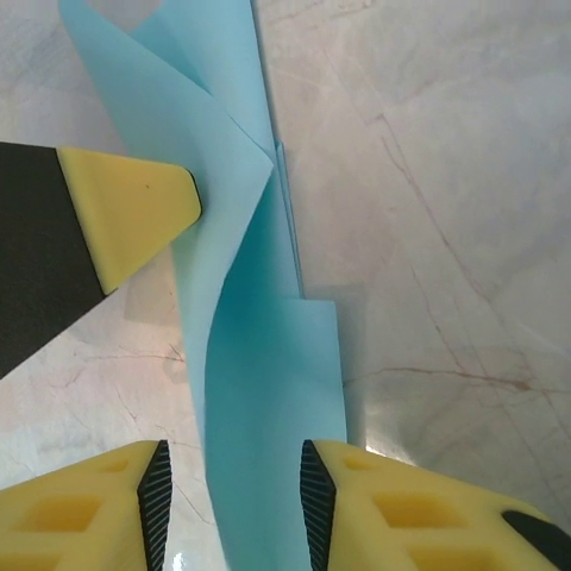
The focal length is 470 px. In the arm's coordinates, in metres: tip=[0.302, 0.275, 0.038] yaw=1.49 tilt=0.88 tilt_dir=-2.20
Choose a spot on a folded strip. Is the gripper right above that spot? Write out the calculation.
Folded strip: pixel (263, 393)
Spot straight below the gripper: (318, 428)
Error right in the image ≈ -0.018 m
Error up in the image ≈ 0.006 m
Image right, in the arm's axes = (cos(yaw), sin(yaw)) = (cos(1.49), sin(1.49)) = (0.081, 0.997)
Image up, in the arm's axes = (-sin(yaw), cos(yaw)) = (-0.997, 0.081)
Move = error right × image right + error up × image up = -0.018 × (0.081, 0.997) + 0.006 × (-0.997, 0.081) = (-0.007, -0.017) m
Goal = tip + move = (0.302, 0.275) + (-0.007, -0.017) = (0.295, 0.258) m
Length of the move = √((-0.007)² + (-0.017)²) = 0.018 m
Lined up (within 0.02 m)? 0.018 < 0.02, so yes
